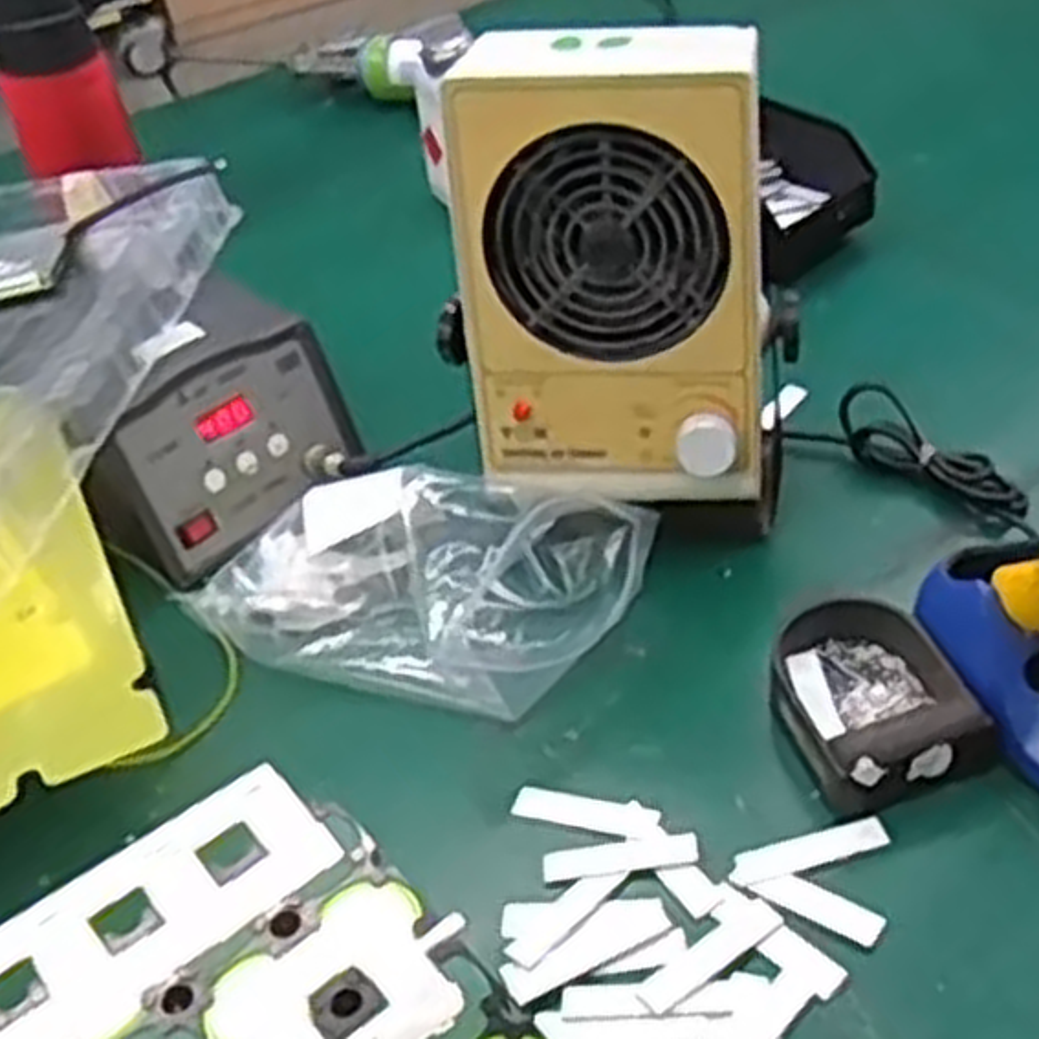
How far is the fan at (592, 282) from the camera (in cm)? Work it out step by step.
Edges: (680, 23), (683, 535)
Actual span ≈ 25.4 cm
Span in pixels = √((683 - 680)² + (535 - 23)²) = 512 px
Focal length ≈ 1370 px
Distance from the camera = focal length · actual span / span in pixels = 1370 · 25.4 / 512 = 68.0 cm
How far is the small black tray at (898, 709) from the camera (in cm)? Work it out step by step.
Edges: (821, 601), (924, 789)
Actual span ≈ 9.8 cm
Span in pixels = √((924 - 821)² + (789 - 601)²) = 214 px
Distance from the camera = focal length · actual span / span in pixels = 1370 · 9.8 / 214 = 62.7 cm
